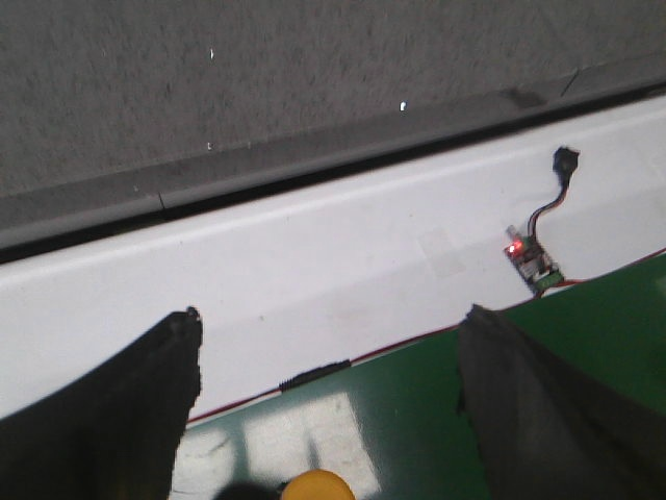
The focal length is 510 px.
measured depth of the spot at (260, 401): 12.9 in
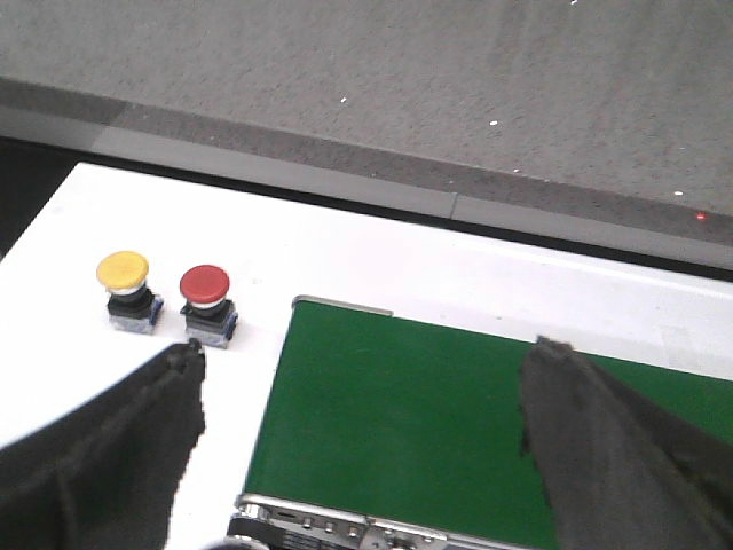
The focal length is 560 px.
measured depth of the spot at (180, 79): 23.0 in
